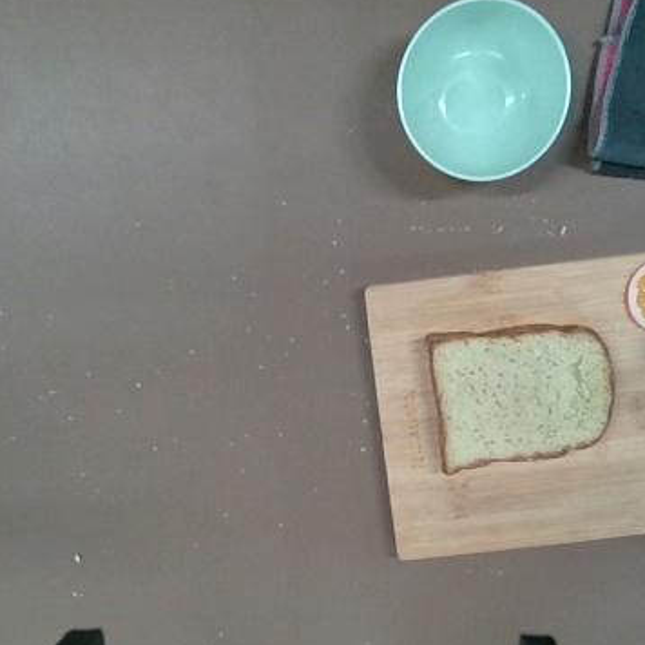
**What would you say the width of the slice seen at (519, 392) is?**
14.0 cm

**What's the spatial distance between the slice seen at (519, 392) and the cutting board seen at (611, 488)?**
12.3 cm

